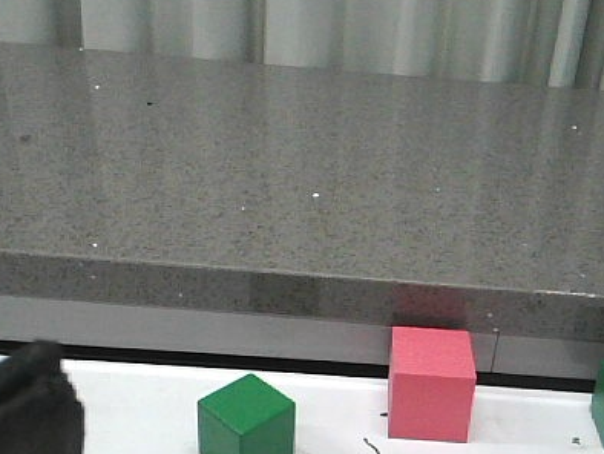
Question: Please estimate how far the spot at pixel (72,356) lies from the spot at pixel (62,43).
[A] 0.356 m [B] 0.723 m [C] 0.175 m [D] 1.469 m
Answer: B

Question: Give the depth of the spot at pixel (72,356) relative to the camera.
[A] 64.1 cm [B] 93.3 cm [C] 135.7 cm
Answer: A

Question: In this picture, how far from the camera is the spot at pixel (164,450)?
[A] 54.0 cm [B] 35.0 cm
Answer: A

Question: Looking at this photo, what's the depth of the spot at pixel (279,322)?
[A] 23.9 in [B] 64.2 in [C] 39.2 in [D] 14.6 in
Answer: A

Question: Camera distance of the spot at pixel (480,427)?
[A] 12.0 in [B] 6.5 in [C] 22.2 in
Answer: C

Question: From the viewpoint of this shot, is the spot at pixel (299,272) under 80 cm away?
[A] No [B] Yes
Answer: B

